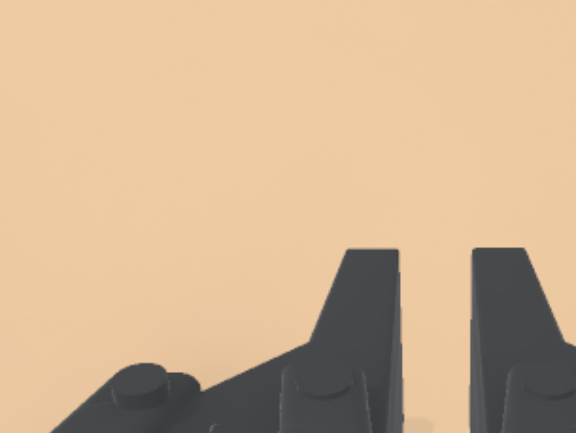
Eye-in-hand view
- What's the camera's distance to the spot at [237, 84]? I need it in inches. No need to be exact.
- The spot at [237, 84] sits about 6 inches away.
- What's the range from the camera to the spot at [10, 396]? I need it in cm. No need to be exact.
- The depth is 17 centimetres.
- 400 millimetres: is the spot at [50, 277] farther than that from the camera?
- No
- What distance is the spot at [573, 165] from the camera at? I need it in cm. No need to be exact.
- Its depth is about 15 centimetres.
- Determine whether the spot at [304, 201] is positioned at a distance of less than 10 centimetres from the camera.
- No
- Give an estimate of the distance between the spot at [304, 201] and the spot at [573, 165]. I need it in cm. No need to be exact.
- Best guess: 5 centimetres.
